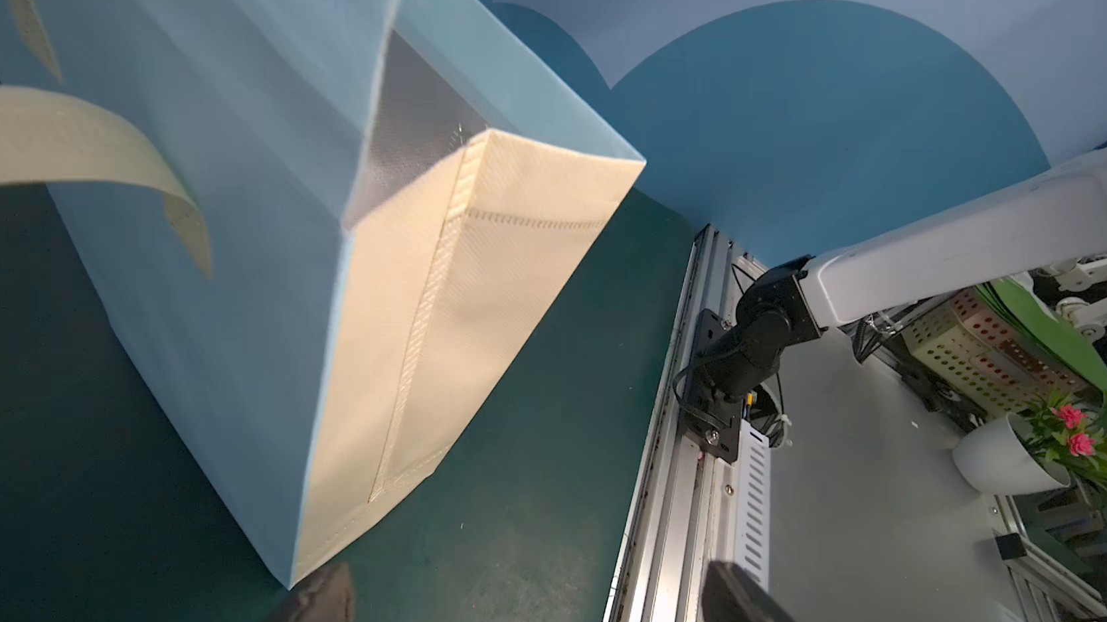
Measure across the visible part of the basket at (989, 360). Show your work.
Physical size: about 11.8 cm
Edges: (965, 394), (1017, 331)
Size in the image = sqrt((1017 - 965)^2 + (394 - 331)^2) = 82 px
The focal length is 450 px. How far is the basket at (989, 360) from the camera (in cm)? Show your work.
Distance = focal length * physical size / size in the image = 450 * 11.8 / 82 = 64.8 cm
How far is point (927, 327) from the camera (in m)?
0.695
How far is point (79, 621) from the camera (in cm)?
21.3
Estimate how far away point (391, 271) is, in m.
0.104
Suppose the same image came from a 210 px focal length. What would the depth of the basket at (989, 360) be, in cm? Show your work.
Distance = focal length * physical size / size in the image = 210 * 11.8 / 82 = 30.2 cm
